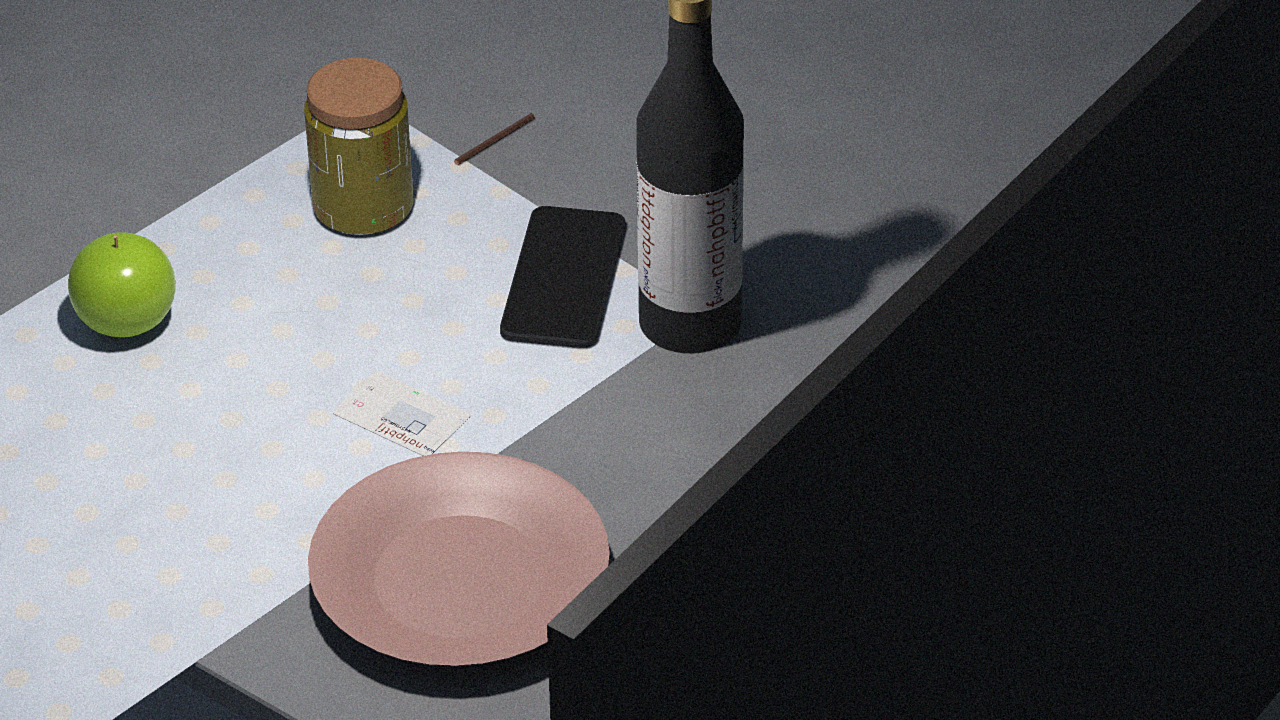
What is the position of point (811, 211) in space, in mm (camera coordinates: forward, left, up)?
(2911, -131, 113)

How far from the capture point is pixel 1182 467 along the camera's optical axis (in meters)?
3.018

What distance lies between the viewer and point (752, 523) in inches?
94.20

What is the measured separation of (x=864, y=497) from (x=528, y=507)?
0.265 metres

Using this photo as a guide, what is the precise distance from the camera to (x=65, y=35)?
3.083 meters

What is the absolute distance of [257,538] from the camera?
265.4cm

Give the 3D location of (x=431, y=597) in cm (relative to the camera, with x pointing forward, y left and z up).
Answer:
(260.5, 14.2, -16.2)

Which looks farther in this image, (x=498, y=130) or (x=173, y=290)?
(x=498, y=130)

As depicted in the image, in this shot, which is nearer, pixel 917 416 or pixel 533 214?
pixel 917 416

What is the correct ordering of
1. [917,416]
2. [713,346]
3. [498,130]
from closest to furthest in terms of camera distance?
[917,416]
[713,346]
[498,130]

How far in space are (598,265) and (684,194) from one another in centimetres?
18.0

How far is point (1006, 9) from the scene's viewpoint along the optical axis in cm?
309.7

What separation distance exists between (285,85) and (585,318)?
378 mm

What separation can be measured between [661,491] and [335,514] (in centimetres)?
23.0

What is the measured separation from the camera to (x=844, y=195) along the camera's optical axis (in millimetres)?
2925

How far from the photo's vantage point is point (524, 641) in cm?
255.4

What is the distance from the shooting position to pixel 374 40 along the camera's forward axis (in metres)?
3.075
